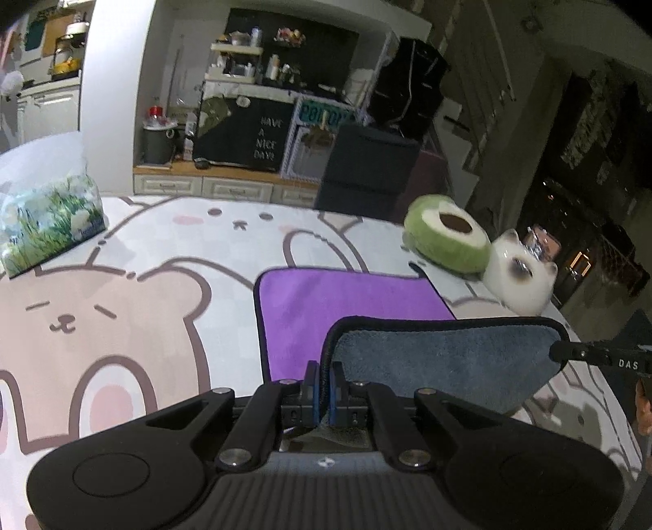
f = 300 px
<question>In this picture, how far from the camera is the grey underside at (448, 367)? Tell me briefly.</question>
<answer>I'd say 0.19 m.</answer>
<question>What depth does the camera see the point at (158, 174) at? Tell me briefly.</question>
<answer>Its depth is about 1.67 m.</answer>
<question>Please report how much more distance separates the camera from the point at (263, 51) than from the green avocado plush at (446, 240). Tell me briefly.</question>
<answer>0.93 m.</answer>
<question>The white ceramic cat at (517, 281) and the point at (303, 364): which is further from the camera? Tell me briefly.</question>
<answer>It's the white ceramic cat at (517, 281).</answer>
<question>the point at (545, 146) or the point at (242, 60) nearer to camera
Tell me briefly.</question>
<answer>The point at (242, 60), I think.</answer>
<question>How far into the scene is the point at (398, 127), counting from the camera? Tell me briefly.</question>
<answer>Its depth is about 1.76 m.</answer>
